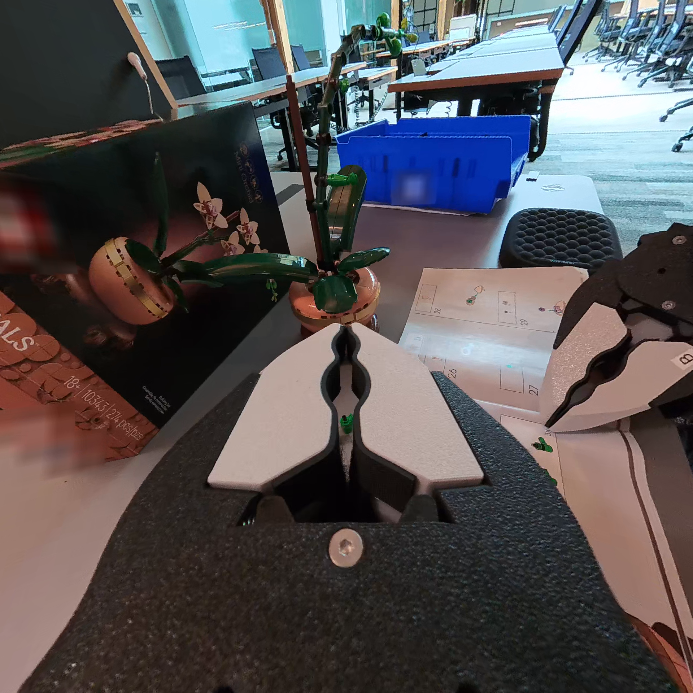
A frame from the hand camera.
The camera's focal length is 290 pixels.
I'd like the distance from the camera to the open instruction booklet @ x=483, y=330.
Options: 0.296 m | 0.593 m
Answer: 0.296 m
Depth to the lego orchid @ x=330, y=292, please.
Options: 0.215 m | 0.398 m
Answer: 0.215 m
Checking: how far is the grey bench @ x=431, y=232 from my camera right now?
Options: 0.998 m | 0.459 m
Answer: 0.459 m
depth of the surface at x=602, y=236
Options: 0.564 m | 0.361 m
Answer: 0.361 m
